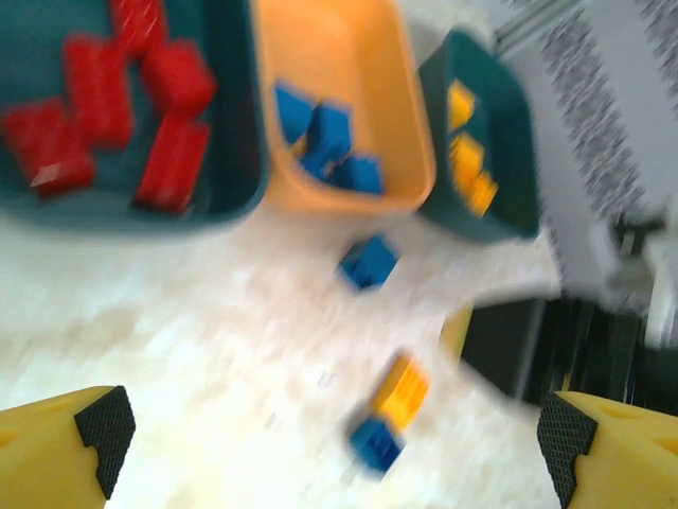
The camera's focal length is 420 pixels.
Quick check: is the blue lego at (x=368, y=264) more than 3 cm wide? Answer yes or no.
Yes.
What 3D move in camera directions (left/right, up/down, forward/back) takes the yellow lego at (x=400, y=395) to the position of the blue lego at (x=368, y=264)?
Left by 2.8 cm; up by 10.9 cm; back by 0.1 cm.
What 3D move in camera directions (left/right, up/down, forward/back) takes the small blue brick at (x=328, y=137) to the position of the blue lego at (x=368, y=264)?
Right by 3.2 cm; down by 10.7 cm; back by 0.4 cm.
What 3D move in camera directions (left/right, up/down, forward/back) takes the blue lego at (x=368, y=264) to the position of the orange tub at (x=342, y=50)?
Left by 1.9 cm; up by 22.3 cm; forward by 8.9 cm.
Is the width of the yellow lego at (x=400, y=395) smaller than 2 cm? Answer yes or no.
No.
